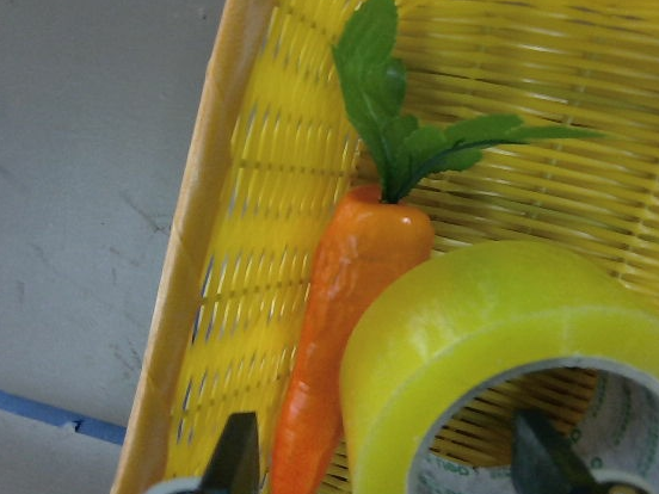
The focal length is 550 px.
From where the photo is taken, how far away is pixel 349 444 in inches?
6.29

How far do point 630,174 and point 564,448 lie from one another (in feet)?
0.355

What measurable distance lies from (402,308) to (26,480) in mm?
233

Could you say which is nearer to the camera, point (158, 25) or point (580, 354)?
point (580, 354)

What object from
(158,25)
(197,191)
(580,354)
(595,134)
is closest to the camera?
(580,354)

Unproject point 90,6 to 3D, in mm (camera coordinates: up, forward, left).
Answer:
(103, 235, 102)

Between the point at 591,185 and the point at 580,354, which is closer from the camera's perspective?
the point at 580,354

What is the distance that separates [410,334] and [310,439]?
0.038 meters

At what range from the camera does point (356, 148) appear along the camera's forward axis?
20.9cm

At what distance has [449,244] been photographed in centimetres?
20.7

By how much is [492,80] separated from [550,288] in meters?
0.085

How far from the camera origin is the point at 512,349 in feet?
0.442

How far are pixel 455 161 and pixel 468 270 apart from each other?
46 millimetres

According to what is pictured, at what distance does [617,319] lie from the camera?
0.437 ft

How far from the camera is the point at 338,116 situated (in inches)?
7.60

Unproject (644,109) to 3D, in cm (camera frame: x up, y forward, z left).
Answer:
(4.7, 18.3, -10.7)

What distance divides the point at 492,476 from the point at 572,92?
0.440 ft

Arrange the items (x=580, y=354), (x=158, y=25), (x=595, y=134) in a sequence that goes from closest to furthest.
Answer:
(x=580, y=354) → (x=595, y=134) → (x=158, y=25)

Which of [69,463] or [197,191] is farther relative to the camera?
[69,463]

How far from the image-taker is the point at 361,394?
0.519 ft

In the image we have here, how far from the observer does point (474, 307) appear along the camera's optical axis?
0.143 metres

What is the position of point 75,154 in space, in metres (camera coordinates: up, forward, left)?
(0.041, 0.247, 0.113)

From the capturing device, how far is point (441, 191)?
0.670 feet
